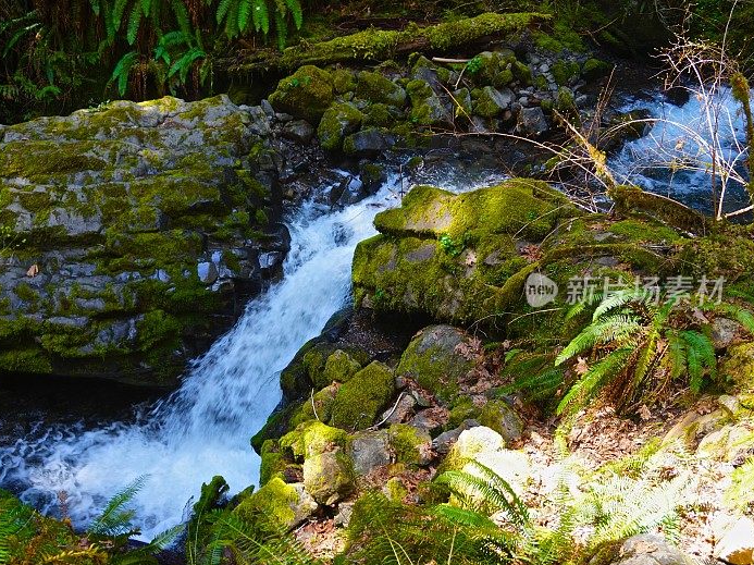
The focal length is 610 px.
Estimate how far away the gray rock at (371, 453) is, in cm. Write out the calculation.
Opposite edges: (366, 432), (366, 475)
True size: about 28.6 cm
Size in pixels = 475 - 432 = 43 px
Depth = focal length * true size / size in pixels = 610 * 28.6 / 43 = 405.7 cm
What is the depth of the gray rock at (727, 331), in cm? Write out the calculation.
Opposite edges: (722, 317), (722, 349)
True size: about 18.8 cm
Size in pixels = 349 - 317 = 32 px
Depth = focal length * true size / size in pixels = 610 * 18.8 / 32 = 358.4 cm
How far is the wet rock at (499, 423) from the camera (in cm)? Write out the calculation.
Opposite edges: (483, 406), (522, 438)
True size: about 33.1 cm
Size in pixels = sqrt((522 - 483)^2 + (438 - 406)^2) = 50 px
Depth = focal length * true size / size in pixels = 610 * 33.1 / 50 = 403.8 cm
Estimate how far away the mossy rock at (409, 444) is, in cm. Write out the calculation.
Opposite edges: (389, 442), (431, 442)
True size: about 27.9 cm
Size in pixels = 431 - 389 = 42 px
Depth = focal length * true size / size in pixels = 610 * 27.9 / 42 = 405.2 cm
